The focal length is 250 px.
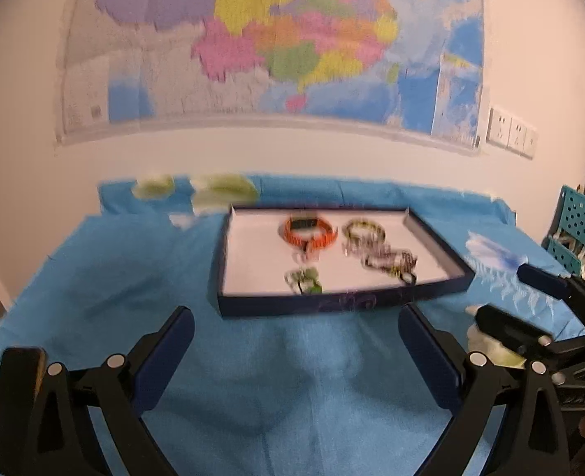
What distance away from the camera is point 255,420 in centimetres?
14.0

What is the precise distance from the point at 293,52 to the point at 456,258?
0.402m

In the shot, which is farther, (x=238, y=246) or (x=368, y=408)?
(x=238, y=246)

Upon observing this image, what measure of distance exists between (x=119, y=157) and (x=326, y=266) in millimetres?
430

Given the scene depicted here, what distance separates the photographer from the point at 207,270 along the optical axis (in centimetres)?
27.3

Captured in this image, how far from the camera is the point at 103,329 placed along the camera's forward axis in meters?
0.177

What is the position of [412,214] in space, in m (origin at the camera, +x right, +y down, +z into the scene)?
(0.202, -0.039, 0.391)

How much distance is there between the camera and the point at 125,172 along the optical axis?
15.89 inches

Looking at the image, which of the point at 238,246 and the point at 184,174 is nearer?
the point at 238,246

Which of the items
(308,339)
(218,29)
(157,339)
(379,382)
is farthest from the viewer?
(218,29)

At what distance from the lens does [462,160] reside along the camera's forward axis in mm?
459

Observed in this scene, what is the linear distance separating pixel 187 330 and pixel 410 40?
535 millimetres

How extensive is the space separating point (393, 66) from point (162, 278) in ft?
1.609

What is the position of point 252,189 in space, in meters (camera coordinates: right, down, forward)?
(-0.069, -0.085, 0.432)

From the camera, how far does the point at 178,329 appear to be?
9.2 cm

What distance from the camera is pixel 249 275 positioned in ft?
0.902

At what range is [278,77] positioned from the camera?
35.7cm
